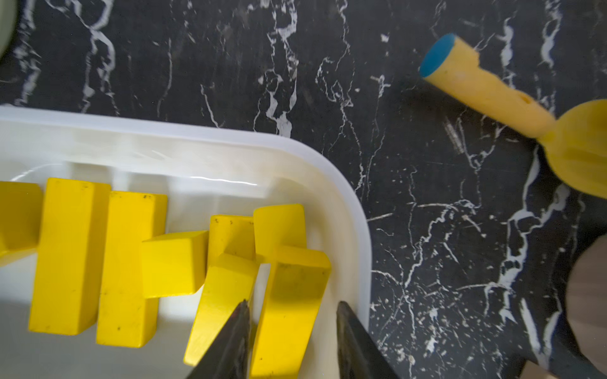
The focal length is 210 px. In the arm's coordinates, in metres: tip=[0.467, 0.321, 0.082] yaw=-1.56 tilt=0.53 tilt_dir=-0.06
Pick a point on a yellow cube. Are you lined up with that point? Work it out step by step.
Yellow cube: pixel (300, 271)
Going straight down, the gripper lands at: (294, 297)
Offset right in the image ≈ 0.003 m
Offset up in the image ≈ 0.014 m
Image right, in the arm's axes = (cos(yaw), sin(yaw)) = (cos(-1.56), sin(-1.56)) = (0.011, -1.000)
Image up, in the arm's axes = (-sin(yaw), cos(yaw)) = (1.000, 0.011)
Move = offset right * image right + offset up * image up = 0.003 * (0.011, -1.000) + 0.014 * (1.000, 0.011) = (0.014, -0.003) m
New position = tip + move = (0.467, 0.321) + (0.014, -0.003) = (0.481, 0.318) m
Distance to move = sqrt(0.014^2 + (-0.003)^2) = 0.014 m
Lined up (within 0.02 m)? 0.014 < 0.02, so yes
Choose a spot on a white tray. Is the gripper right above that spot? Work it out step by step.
White tray: pixel (220, 171)
Going straight down, the gripper lands at: (294, 297)
Offset right in the image ≈ -0.050 m
Offset up in the image ≈ 0.067 m
Image right, in the arm's axes = (cos(yaw), sin(yaw)) = (cos(-1.56), sin(-1.56)) = (0.011, -1.000)
Image up, in the arm's axes = (-sin(yaw), cos(yaw)) = (1.000, 0.011)
Move = offset right * image right + offset up * image up = -0.050 * (0.011, -1.000) + 0.067 * (1.000, 0.011) = (0.066, 0.051) m
New position = tip + move = (0.467, 0.321) + (0.066, 0.051) = (0.533, 0.372) m
Distance to move = sqrt(0.066^2 + 0.051^2) = 0.083 m
Lined up (within 0.02 m)? 0.083 >= 0.02, so no
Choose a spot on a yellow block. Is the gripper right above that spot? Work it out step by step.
Yellow block: pixel (74, 215)
Going straight down, the gripper lands at: (294, 297)
Offset right in the image ≈ -0.137 m
Offset up in the image ≈ 0.038 m
Image right, in the arm's axes = (cos(yaw), sin(yaw)) = (cos(-1.56), sin(-1.56)) = (0.011, -1.000)
Image up, in the arm's axes = (-sin(yaw), cos(yaw)) = (1.000, 0.011)
Move = offset right * image right + offset up * image up = -0.137 * (0.011, -1.000) + 0.038 * (1.000, 0.011) = (0.036, 0.137) m
New position = tip + move = (0.467, 0.321) + (0.036, 0.137) = (0.503, 0.458) m
Distance to move = sqrt(0.036^2 + 0.137^2) = 0.142 m
Lined up (within 0.02 m)? 0.142 >= 0.02, so no
